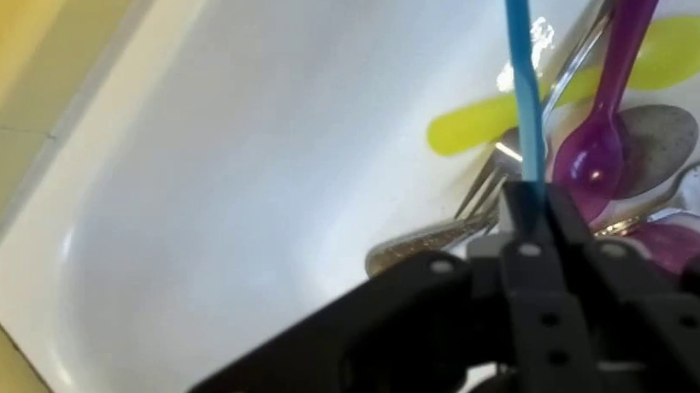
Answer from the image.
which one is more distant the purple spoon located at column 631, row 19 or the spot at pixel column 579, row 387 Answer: The purple spoon located at column 631, row 19.
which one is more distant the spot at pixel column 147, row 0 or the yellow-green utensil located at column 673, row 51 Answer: The yellow-green utensil located at column 673, row 51.
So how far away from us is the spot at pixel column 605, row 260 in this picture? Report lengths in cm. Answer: 12.1 centimetres.
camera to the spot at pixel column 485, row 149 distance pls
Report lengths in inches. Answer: 13.3 inches.
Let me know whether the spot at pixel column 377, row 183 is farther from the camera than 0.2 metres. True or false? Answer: True.
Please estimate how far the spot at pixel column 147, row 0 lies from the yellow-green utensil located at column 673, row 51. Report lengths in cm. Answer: 24.5 centimetres.
